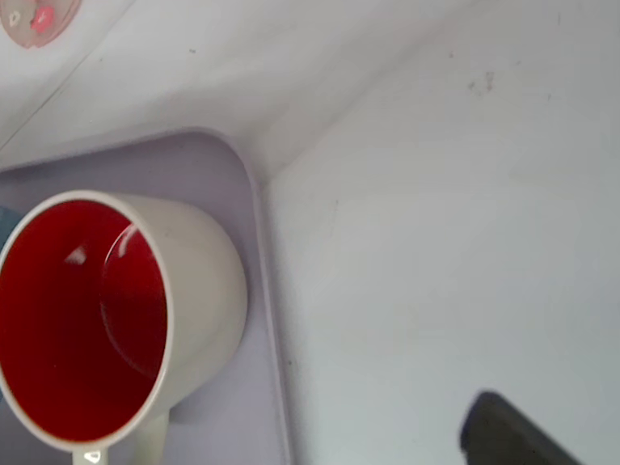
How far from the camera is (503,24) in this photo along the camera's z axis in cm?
24.2

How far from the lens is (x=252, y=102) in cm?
26.6

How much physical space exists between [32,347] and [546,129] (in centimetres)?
22.4

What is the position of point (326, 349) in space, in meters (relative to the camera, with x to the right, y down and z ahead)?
(0.004, 0.046, 0.259)

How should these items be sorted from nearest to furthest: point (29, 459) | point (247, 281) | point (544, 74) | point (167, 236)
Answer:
point (167, 236)
point (544, 74)
point (247, 281)
point (29, 459)

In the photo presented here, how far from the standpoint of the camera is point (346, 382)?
0.258 metres

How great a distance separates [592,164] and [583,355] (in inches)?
2.62

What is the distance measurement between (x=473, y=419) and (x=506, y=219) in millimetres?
147

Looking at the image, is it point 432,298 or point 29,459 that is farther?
point 29,459

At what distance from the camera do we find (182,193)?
27.0 centimetres

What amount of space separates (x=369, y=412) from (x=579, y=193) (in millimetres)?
117

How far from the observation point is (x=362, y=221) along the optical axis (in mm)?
255

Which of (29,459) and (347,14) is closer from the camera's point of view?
(347,14)

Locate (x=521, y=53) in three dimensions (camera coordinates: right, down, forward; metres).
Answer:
(0.086, -0.071, 0.241)

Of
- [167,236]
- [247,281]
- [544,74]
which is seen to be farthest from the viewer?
[247,281]

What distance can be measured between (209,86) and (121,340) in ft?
0.417

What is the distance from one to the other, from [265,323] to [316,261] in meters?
0.035

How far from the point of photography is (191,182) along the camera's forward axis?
269mm

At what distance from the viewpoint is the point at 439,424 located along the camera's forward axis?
0.250 metres

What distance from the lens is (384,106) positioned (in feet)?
0.829

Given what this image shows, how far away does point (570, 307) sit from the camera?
0.240m

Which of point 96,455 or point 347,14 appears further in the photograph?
point 347,14

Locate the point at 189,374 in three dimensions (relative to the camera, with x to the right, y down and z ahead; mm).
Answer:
(-46, 48, 208)
